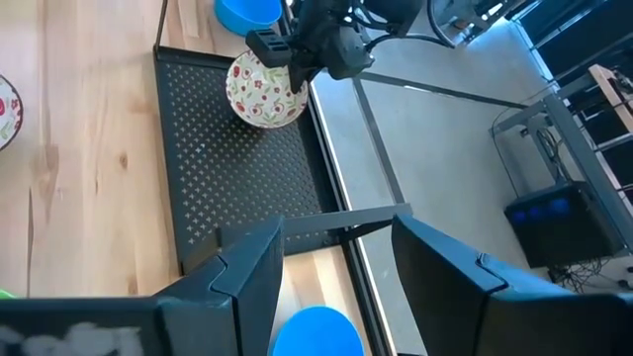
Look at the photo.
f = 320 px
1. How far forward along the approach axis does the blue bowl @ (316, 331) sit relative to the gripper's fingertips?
20cm
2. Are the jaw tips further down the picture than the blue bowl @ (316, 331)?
no
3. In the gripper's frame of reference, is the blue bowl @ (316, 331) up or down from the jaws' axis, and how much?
26cm down
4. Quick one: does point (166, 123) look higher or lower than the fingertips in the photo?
higher
